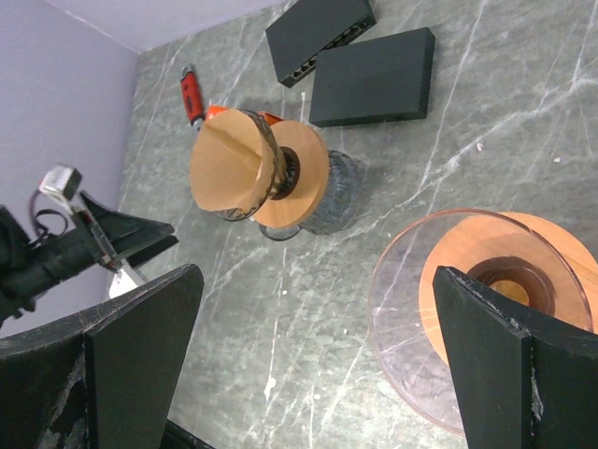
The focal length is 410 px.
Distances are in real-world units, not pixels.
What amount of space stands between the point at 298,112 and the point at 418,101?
203mm

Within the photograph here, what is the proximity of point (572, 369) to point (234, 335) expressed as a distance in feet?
1.968

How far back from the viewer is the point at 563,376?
2.48 inches

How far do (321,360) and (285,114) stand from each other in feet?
1.161

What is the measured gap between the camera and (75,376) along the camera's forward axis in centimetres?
8.1

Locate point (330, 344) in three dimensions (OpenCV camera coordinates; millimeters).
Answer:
(40, 152, 512)

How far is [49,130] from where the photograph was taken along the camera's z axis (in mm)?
831

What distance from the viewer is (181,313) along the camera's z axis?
0.135m

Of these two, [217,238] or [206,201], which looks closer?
[206,201]

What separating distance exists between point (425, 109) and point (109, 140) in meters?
0.726

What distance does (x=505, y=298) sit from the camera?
0.100 meters

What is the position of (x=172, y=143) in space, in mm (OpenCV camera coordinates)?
(-242, -156, 802)

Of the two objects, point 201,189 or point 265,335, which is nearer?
point 201,189

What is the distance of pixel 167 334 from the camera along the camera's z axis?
0.123 metres

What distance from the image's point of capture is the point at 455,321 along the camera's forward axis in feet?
0.392

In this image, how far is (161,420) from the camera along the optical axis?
0.392ft

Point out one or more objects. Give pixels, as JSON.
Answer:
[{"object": "glass server", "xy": [341, 192]}]

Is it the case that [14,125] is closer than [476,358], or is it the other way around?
[476,358]
